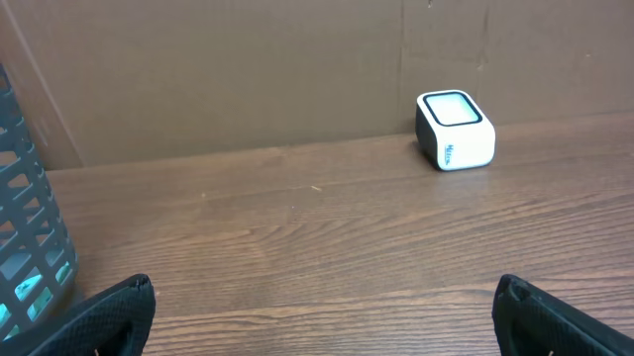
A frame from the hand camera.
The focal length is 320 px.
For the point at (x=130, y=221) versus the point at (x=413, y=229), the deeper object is the point at (x=130, y=221).
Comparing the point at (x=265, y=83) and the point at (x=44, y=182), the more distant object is the point at (x=265, y=83).
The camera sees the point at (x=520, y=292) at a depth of 8 centimetres.
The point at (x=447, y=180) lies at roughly 47 centimetres from the camera.
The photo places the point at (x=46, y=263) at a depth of 26 centimetres.
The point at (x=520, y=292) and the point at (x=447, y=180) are 41 centimetres apart.
